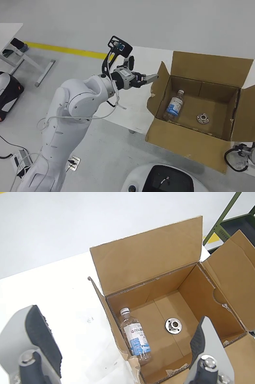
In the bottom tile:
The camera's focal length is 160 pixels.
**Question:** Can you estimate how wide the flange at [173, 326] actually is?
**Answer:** Width-wise, the flange at [173, 326] comes in at 5.9cm.

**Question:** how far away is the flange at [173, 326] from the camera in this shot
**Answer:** Looking through the camera, the flange at [173, 326] is about 53.5cm away.

